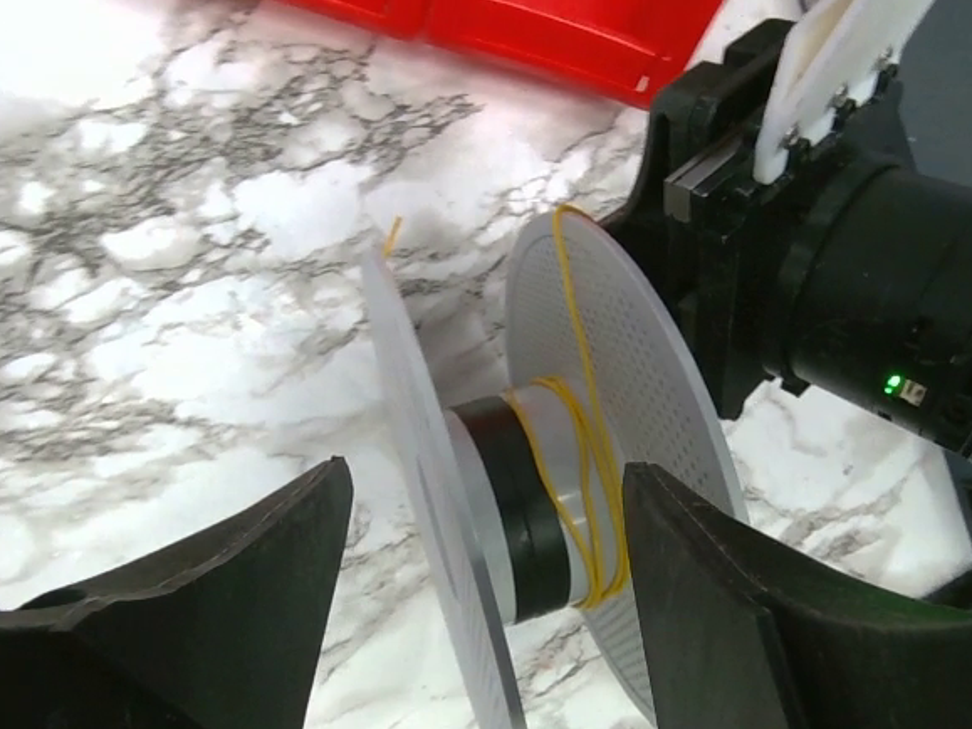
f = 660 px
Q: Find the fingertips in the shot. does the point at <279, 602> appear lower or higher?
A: lower
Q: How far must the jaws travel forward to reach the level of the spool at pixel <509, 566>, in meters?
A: about 0.009 m
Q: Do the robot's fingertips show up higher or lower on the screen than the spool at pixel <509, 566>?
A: higher
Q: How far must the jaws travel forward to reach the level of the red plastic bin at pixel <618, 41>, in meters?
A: about 0.232 m
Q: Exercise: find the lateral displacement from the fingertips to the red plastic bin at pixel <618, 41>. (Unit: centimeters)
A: 5.1 cm right
